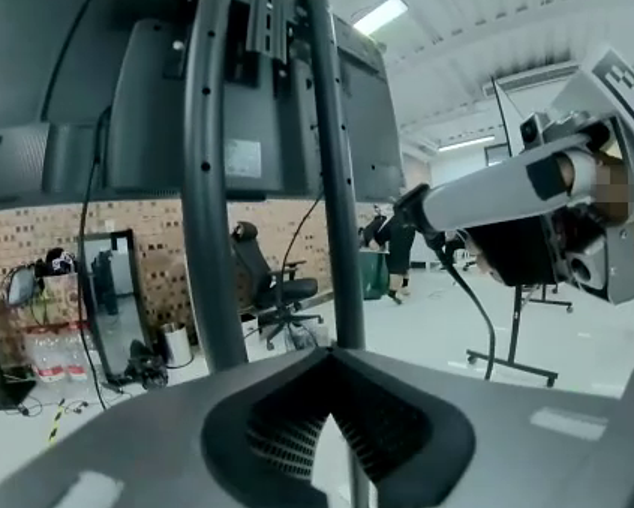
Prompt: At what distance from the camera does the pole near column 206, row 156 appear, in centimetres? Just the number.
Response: 21.5

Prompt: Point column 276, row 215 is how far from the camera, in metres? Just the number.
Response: 2.460

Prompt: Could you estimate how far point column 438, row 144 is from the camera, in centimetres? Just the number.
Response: 451.7

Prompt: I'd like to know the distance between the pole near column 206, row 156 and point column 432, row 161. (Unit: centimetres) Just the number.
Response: 604.7

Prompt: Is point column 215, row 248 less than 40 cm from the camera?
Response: Yes

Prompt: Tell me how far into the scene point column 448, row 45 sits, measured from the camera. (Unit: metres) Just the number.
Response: 1.605

